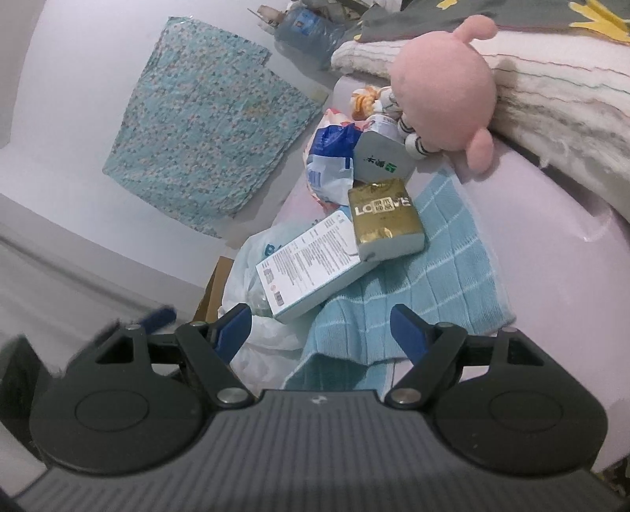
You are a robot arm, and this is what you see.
Which way in the image should the blue-white tissue pack at (330, 166) be dragged so it ends up nearer the pink plush toy, left or right? Right
To group a napkin with the pink plush toy, which side of the photo, right or left, should it be placed on? Right
Taking image rows numbered from the top, is the row of the pink plush toy minus the row of the gold pack at (386, 217) positive or negative? Negative
